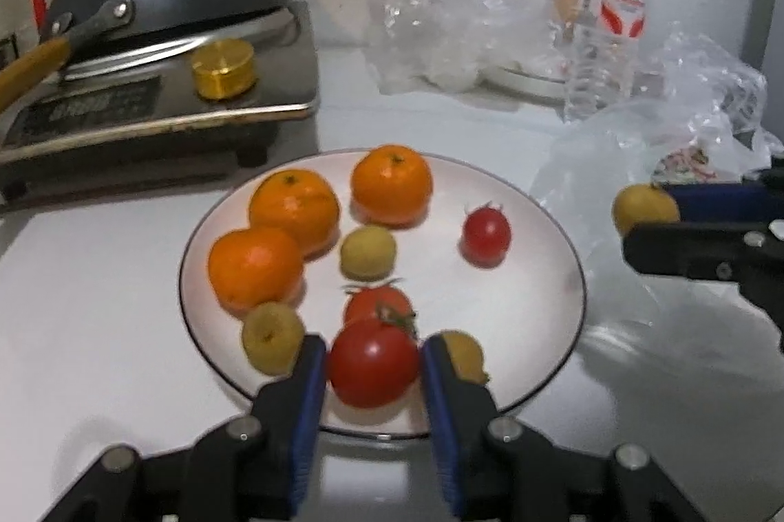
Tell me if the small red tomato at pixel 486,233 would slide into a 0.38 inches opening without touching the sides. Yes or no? No.
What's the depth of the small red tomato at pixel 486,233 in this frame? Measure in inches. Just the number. 7.7
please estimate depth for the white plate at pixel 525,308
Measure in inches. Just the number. 7.2
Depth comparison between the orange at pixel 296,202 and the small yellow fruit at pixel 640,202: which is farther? orange
